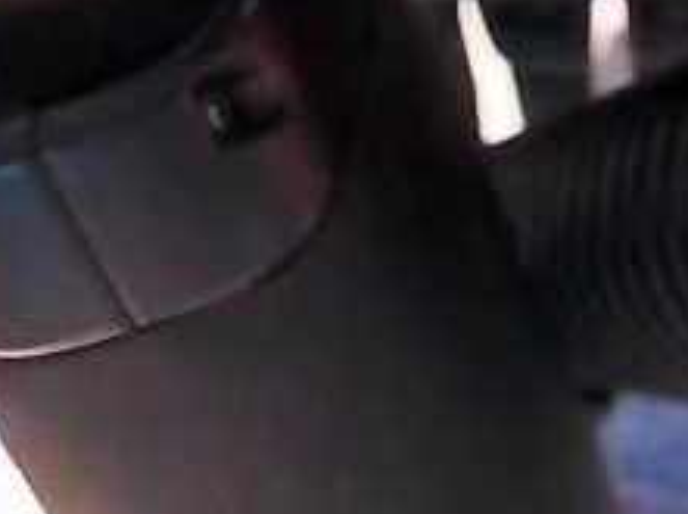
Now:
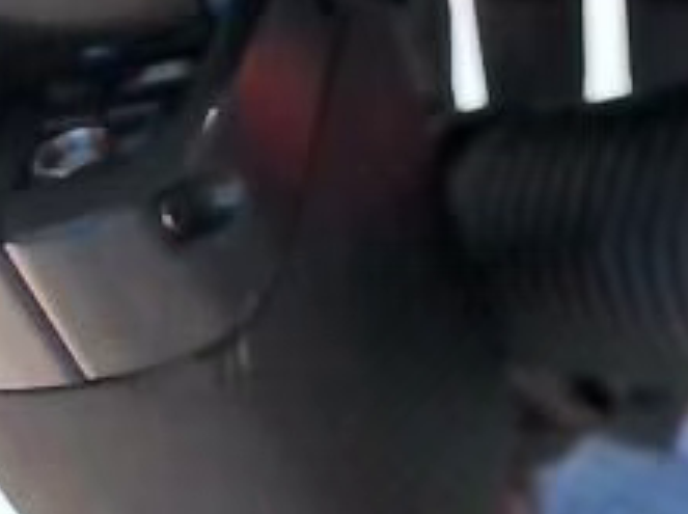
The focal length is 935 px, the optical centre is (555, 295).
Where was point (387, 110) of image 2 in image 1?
moved
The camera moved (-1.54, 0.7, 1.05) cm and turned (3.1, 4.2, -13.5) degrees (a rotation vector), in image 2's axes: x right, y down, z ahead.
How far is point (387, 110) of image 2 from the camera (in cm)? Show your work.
In image 1: it moved, so can't triangulate
Depth by eye ≈ 7.4 cm
